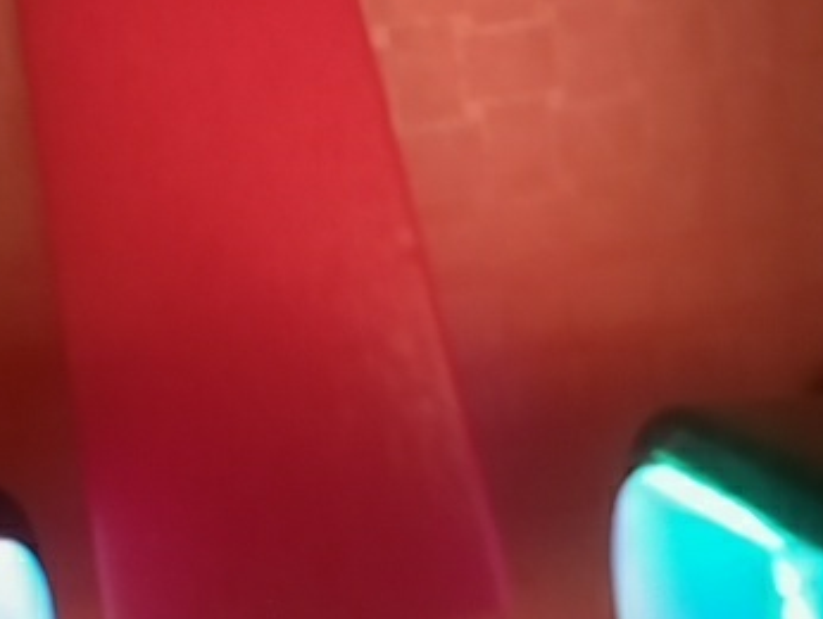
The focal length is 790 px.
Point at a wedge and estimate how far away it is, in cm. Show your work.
Position in the image: (246, 289)
Endpoints: (65, 330), (421, 252)
Apparent size = √((421 − 65)² + (330 − 252)²) = 364 px
Physical size ≈ 2.8 cm
Depth = focal length × physical size / apparent size = 790 × 2.8 / 364 = 6.1 cm
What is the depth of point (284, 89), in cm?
6.3
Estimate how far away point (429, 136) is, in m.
0.075
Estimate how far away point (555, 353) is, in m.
0.079
